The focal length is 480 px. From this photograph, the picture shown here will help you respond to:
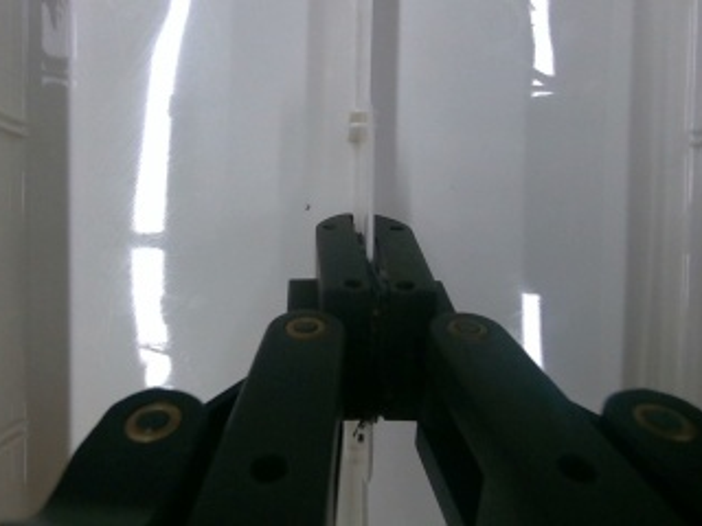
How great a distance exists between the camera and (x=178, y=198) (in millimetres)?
168

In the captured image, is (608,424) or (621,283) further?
(621,283)

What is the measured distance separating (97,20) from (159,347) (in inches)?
4.71

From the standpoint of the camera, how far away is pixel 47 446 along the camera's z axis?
16.5 centimetres

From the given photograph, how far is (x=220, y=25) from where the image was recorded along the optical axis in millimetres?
167

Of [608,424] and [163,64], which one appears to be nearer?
[608,424]

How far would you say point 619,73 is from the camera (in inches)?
6.84

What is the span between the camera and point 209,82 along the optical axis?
0.167 metres

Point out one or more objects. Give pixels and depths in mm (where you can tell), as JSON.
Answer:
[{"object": "thin pale divider plate", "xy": [360, 121]}, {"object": "bin", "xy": [227, 165], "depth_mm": 169}]

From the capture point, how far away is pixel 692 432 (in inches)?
2.34

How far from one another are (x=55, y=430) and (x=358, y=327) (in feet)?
0.470

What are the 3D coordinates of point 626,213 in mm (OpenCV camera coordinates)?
(99, -18, 175)

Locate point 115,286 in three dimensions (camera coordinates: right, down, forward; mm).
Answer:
(-85, 8, 168)

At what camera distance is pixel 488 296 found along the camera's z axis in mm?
174

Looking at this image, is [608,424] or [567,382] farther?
[567,382]

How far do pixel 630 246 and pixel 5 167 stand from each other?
0.221 metres

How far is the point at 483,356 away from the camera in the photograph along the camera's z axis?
73mm

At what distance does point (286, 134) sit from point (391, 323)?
0.345ft
